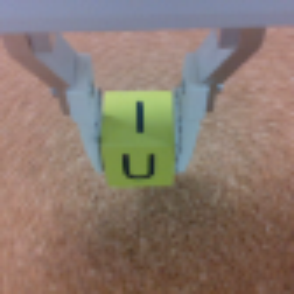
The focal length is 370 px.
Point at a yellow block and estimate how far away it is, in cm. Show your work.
Position in the image: (138, 134)
Opposite edges: (103, 140), (173, 140)
Size in the image = 173 − 103 = 70 px
Actual size ≈ 3.2 cm
Depth = focal length × actual size ÷ size in the image = 370 × 3.2 ÷ 70 = 16.9 cm
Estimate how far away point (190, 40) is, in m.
0.31
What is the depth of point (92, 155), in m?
0.18
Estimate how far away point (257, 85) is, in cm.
27.8
